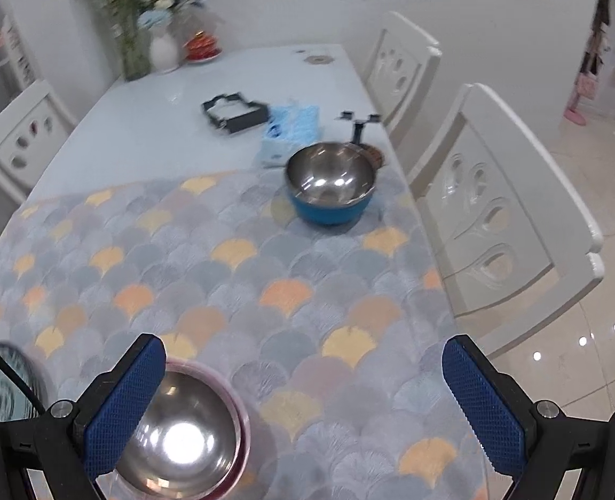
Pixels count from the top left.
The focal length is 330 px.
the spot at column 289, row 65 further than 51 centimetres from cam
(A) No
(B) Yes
(B)
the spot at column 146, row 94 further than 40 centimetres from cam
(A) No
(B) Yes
(B)
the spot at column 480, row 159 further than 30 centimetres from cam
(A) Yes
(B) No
(A)
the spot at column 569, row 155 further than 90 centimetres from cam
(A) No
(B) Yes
(B)
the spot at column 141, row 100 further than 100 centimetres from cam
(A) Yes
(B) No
(B)
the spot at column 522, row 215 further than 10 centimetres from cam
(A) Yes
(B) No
(A)
